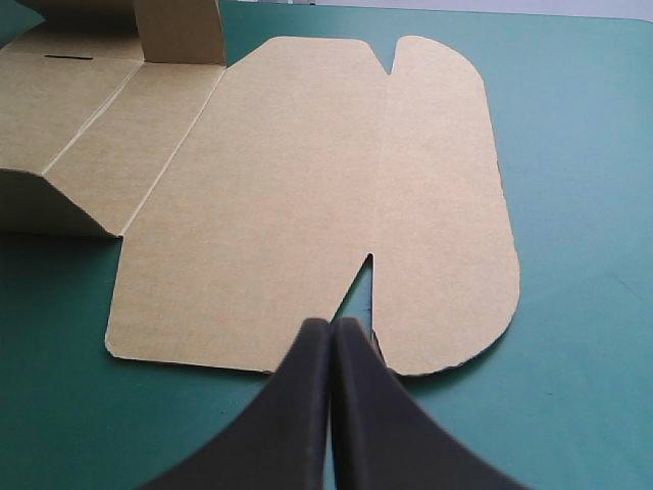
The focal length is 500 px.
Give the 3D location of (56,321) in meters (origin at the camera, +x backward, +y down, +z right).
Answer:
(-0.313, 0.062, -0.165)

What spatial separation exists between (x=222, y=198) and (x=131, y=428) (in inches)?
7.27

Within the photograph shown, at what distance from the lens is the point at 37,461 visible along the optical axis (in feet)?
0.823

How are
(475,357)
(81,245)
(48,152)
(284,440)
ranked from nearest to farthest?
(284,440) < (475,357) < (81,245) < (48,152)

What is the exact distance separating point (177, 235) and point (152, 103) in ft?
0.643

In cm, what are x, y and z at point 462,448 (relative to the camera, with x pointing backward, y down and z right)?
(-7.0, 3.1, 1.9)

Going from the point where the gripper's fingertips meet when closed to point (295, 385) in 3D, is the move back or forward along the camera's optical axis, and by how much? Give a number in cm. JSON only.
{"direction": "back", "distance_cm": 3.5}

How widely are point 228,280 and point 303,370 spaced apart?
0.822 feet

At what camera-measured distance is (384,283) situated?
33.4 cm

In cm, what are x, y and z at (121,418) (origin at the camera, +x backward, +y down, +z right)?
(-26.8, 10.4, -10.7)

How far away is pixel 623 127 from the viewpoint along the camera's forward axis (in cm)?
47.4

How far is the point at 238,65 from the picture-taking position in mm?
565

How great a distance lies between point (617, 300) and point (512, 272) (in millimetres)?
65

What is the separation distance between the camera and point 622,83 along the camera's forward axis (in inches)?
21.17

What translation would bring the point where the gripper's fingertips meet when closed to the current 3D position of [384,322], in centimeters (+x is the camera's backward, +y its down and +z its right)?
(-18.9, 3.0, 3.5)

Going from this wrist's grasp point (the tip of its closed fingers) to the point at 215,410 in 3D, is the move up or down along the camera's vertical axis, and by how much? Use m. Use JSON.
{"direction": "down", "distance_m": 0.069}

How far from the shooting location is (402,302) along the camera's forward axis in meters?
0.322

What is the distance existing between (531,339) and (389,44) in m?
0.420

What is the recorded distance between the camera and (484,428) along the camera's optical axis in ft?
0.865

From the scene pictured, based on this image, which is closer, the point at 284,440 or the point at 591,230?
the point at 284,440

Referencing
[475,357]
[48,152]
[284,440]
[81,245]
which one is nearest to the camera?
[284,440]

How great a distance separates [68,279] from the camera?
33.8cm

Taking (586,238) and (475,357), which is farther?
(586,238)

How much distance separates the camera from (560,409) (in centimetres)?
27.1

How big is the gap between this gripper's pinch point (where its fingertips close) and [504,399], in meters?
0.191

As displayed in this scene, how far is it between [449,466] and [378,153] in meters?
0.391

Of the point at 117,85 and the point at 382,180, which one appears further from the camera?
the point at 117,85
